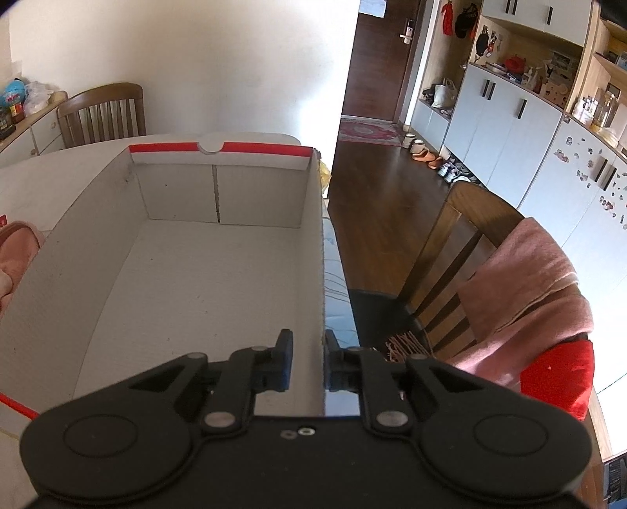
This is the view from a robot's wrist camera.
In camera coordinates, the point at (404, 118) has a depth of 265.6 cm.
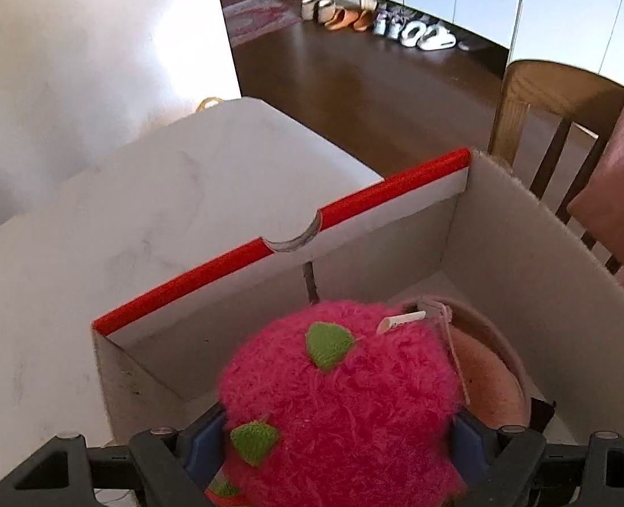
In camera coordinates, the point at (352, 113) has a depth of 167.9 cm.
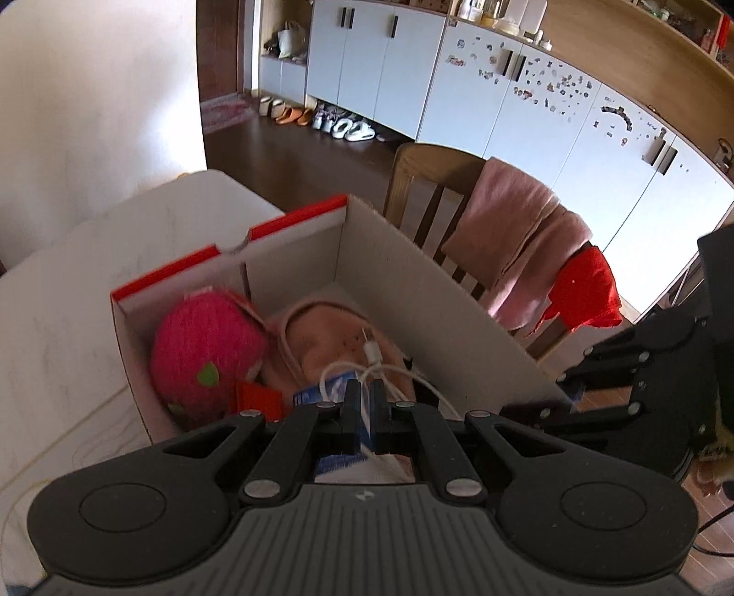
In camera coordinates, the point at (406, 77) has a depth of 163.4 cm.
